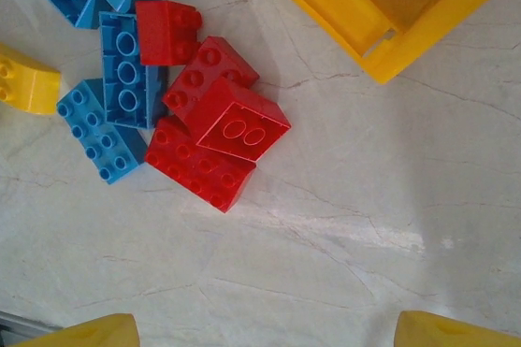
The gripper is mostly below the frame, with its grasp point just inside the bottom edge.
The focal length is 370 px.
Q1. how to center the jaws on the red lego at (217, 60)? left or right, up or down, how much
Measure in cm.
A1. 2.5 cm to the left and 4.9 cm up to line up with the red lego at (217, 60).

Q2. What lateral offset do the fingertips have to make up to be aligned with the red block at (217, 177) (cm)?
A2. 2.7 cm to the left to line up with the red block at (217, 177).

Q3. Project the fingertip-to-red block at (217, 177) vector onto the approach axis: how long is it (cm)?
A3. 13.5 cm along the approach axis.

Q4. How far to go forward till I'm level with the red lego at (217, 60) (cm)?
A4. Roughly 14.3 cm.

